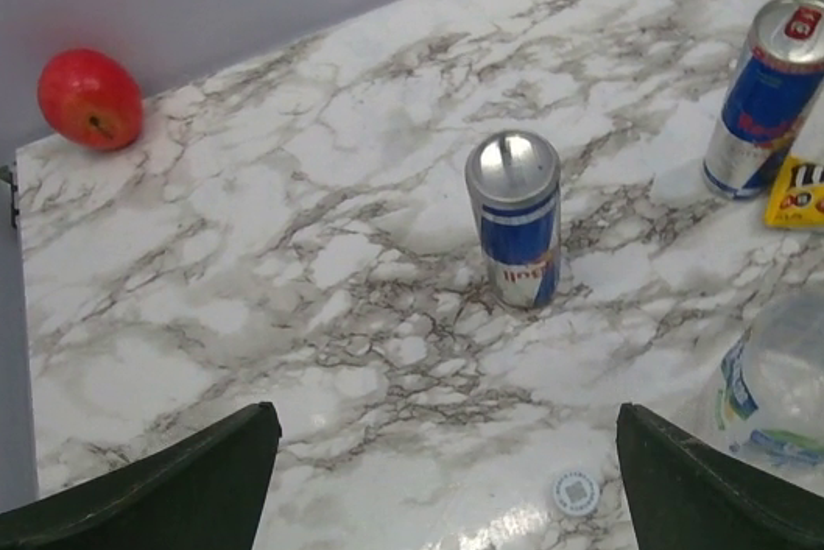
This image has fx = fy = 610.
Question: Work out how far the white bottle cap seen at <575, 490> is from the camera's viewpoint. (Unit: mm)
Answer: roughly 391 millimeters

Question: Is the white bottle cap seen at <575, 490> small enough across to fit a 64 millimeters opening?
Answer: yes

